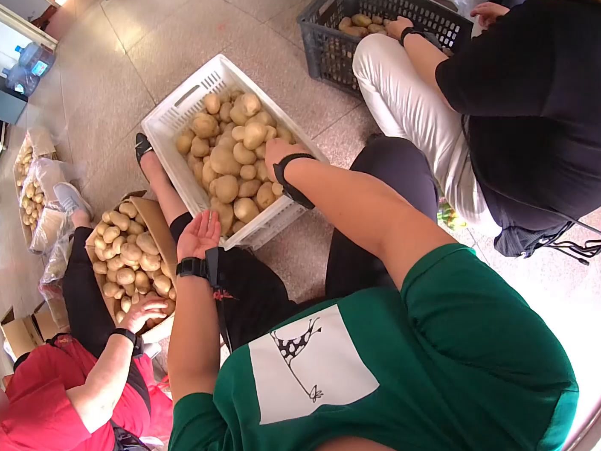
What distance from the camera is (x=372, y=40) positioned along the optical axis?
0.453 meters

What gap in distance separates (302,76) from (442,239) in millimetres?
851

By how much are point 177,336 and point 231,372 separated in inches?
5.61

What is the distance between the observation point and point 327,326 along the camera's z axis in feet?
0.919

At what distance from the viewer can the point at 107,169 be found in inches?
38.53

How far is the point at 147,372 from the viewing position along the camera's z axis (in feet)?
2.117

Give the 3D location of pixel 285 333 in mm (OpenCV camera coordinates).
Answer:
(-16, 135, 311)

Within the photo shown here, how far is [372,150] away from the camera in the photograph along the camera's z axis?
373 millimetres

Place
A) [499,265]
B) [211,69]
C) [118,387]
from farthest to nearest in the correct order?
[499,265]
[211,69]
[118,387]

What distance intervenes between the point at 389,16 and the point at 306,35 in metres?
0.371

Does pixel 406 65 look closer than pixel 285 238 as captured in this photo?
Yes

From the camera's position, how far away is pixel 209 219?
57.0 centimetres

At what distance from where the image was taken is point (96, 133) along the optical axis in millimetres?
1032

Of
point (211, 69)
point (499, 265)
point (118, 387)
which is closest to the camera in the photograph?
point (118, 387)

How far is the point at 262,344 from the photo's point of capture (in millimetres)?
306

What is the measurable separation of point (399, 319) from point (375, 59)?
492 mm

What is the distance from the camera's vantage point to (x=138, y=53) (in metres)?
1.066

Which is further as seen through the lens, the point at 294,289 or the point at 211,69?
the point at 294,289

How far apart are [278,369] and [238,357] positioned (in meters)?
0.065

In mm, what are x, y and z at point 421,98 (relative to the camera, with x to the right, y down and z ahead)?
(245, -243, 434)

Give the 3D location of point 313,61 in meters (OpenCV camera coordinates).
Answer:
(0.058, -0.553, 0.770)

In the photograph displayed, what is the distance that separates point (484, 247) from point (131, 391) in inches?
46.81
